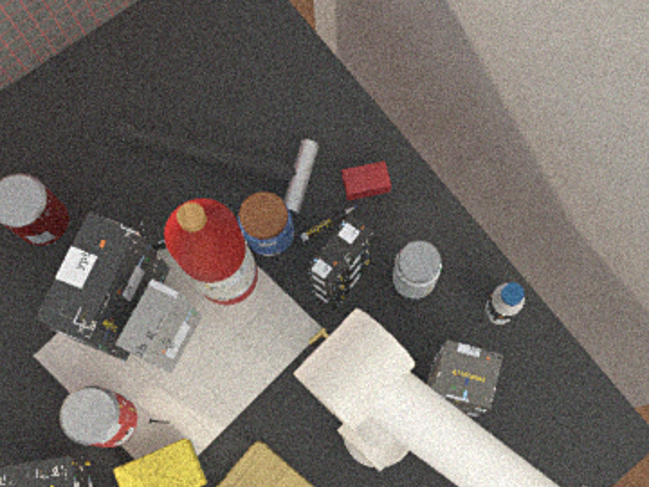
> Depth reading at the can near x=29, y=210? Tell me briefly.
Estimated at 1.26 m.
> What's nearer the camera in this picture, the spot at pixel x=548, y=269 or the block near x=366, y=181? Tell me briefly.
Looks like the block near x=366, y=181.
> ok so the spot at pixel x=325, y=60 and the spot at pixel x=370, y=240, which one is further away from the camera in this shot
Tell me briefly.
Farther: the spot at pixel x=325, y=60
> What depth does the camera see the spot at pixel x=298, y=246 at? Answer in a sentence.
The spot at pixel x=298, y=246 sits about 1.35 m away.
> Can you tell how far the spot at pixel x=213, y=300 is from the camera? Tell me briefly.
1.31 m or so.
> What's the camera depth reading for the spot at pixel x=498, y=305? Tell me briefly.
1.23 m.
